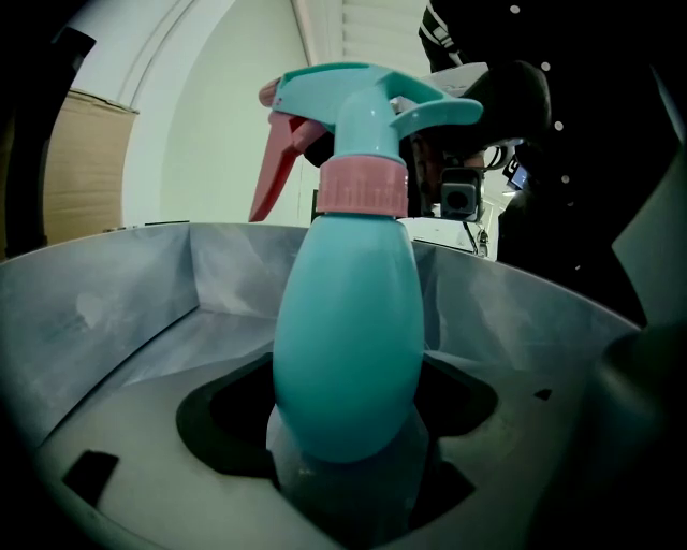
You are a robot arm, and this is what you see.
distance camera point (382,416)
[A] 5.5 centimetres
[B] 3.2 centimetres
[A] 5.5 centimetres
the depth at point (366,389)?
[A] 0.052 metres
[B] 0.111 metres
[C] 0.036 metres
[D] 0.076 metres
[A] 0.052 metres
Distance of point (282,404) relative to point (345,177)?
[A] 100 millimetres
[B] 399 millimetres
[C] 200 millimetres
[A] 100 millimetres
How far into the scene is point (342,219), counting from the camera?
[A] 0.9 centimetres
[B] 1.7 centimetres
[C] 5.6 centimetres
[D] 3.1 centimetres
[C] 5.6 centimetres
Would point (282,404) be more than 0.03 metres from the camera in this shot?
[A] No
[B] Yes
[B] Yes
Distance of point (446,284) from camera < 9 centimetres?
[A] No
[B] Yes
[A] No
